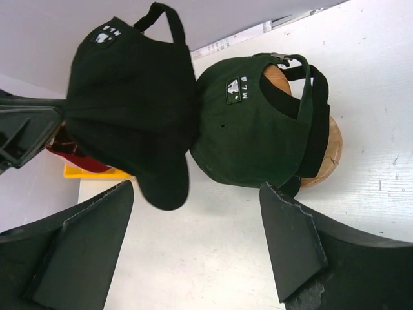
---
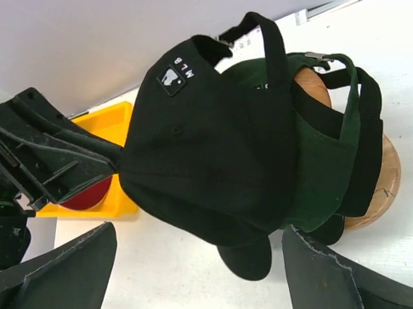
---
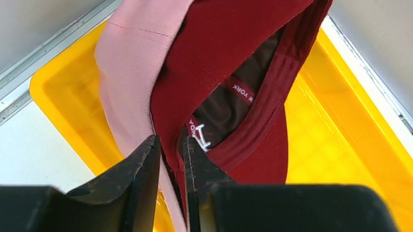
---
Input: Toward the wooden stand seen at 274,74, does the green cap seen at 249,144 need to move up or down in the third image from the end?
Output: up
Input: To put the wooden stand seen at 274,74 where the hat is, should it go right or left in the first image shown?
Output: left
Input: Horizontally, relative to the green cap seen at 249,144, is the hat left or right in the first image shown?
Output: left
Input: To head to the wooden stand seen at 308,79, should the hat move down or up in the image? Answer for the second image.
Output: up
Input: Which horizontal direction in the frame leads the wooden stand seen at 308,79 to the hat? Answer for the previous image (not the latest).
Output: left
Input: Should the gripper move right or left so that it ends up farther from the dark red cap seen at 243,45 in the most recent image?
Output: left
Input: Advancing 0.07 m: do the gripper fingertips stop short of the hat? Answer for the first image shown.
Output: Yes.
